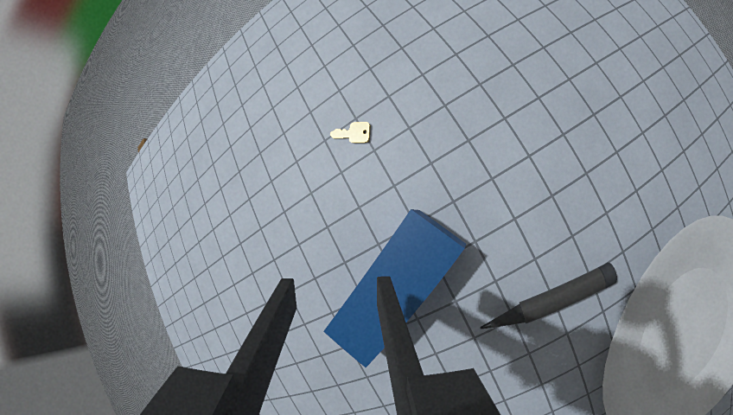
fingertip distance (the block at 411,277) = 0.076 meters
lateral correction for the plate at 663,322 = 0.266 meters to the right
nearest to tool tip (the spot at pixel 536,111 vs the key at 354,132) = the key at 354,132
the plate at 663,322 camera range = 0.146 meters
required vertical gripper shift to the marker at 557,297, wrist frame = 0.027 meters down
side shift to align with the marker at 557,297 = 0.155 meters to the right
the spot at pixel 645,105 left-right offset from the jaws = 0.253 meters to the right
